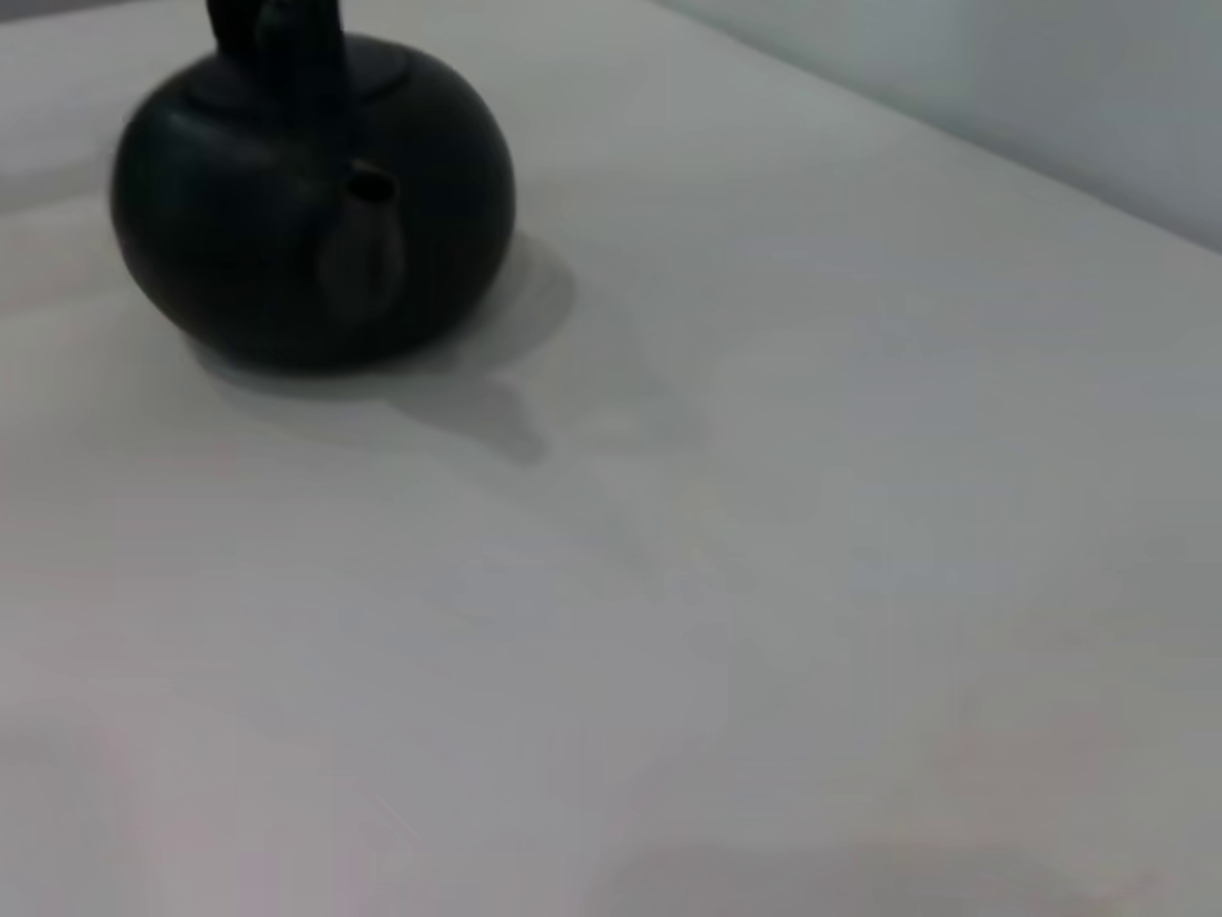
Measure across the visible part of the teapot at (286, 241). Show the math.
Real size ≈ 11.3 cm
Edge pixels: (221, 352), (402, 46)
Size in pixels = √((402 - 221)² + (352 - 46)²) = 356 px
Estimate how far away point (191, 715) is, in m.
0.269
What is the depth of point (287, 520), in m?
0.325
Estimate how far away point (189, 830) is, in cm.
24.4
